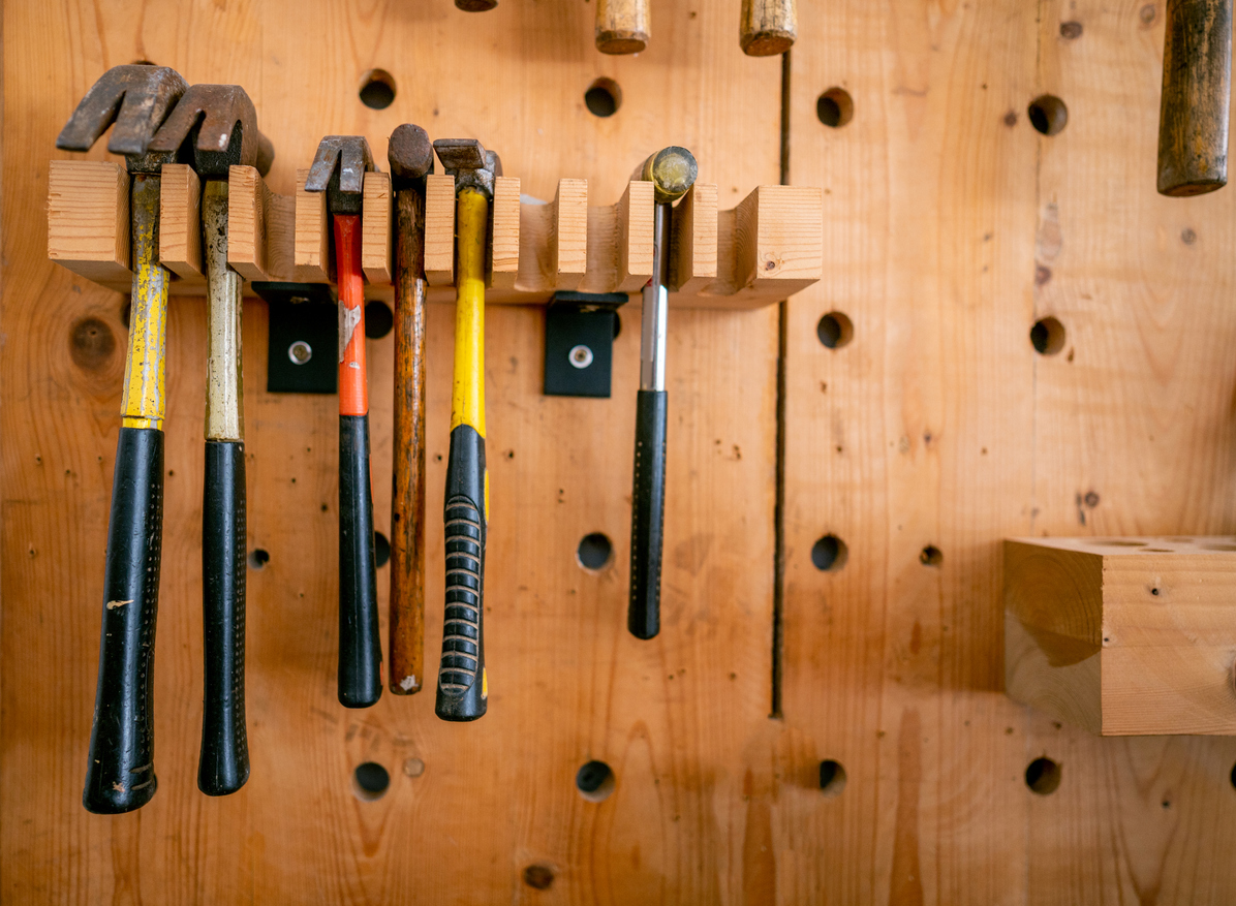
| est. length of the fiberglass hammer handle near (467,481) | 9.4 inches |
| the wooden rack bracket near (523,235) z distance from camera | 16.2 inches |
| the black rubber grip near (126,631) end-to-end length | 6.6 inches |
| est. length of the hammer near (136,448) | 12.8 inches |
